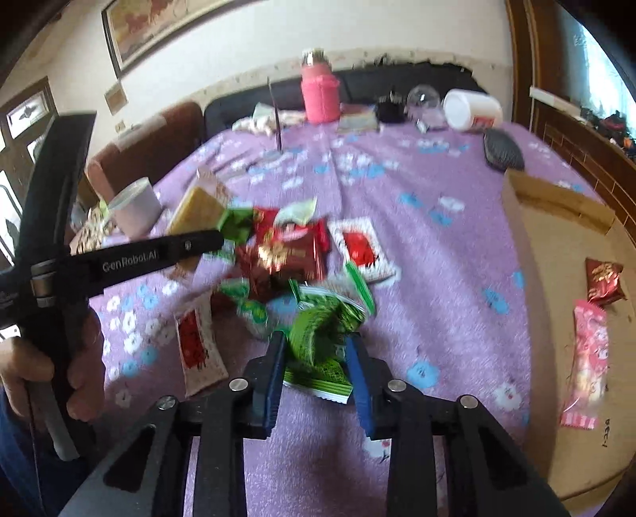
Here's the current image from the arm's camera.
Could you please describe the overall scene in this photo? A black gripper reaches over a table covered with a purple floral cloth, where colourful wrapped packets are piled together. An open cardboard box with a couple of packets in it sits on the right, and various household items stand towards the back. A person's hand is visible on the left, holding part of the device.
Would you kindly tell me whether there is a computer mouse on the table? Yes, there is.
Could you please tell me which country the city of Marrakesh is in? Marrakesh is in Morocco.
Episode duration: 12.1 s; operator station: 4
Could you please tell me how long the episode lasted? 12.1 s
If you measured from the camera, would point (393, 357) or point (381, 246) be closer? Point (393, 357).
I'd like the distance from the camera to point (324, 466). 100 mm.
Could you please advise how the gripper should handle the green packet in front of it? Grip it gently to avoid crushing it.
